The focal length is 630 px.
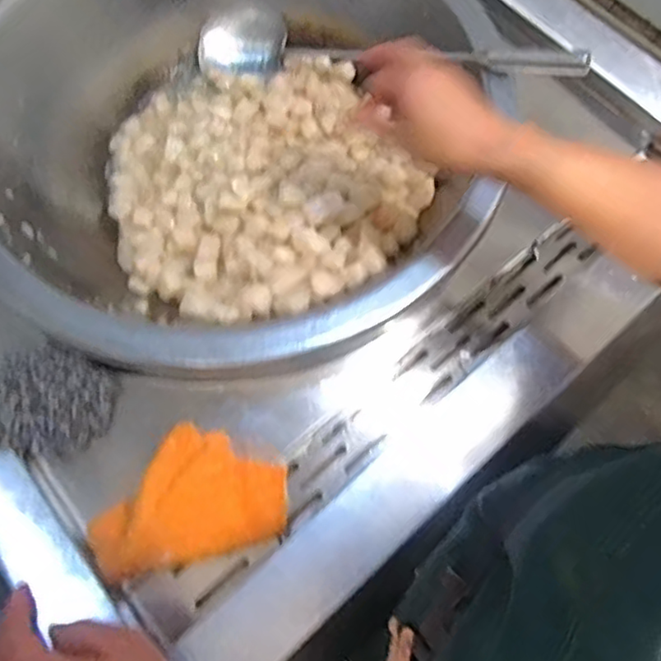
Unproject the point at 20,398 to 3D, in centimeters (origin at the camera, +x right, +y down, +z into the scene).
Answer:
(-25.6, 5.5, 53.9)

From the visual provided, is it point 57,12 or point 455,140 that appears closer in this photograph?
point 455,140

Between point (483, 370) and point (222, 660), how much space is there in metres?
0.316

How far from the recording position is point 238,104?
30.03 inches

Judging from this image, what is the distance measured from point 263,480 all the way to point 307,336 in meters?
0.129

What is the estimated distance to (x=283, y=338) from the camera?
0.542m

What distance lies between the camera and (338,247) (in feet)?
2.033

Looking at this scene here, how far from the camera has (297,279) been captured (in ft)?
2.010

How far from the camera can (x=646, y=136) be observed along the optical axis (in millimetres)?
677

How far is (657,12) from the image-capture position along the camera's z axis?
1.783m

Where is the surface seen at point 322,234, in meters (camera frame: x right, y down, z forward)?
(-0.008, -0.100, 0.644)

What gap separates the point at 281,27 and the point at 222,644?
69.3 centimetres

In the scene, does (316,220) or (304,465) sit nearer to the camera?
(304,465)

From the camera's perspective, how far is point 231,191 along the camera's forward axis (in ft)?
2.262

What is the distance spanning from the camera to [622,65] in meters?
0.803

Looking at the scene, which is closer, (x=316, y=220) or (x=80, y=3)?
(x=316, y=220)

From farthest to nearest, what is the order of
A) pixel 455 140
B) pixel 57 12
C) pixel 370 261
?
1. pixel 57 12
2. pixel 370 261
3. pixel 455 140

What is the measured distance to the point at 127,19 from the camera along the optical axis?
0.752 metres

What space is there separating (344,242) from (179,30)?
1.303 feet

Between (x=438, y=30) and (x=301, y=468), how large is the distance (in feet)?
1.631

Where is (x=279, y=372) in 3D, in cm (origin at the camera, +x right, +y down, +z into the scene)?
(-4.6, 3.8, 59.3)

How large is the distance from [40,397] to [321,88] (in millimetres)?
476

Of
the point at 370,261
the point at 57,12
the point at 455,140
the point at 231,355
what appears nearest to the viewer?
the point at 455,140
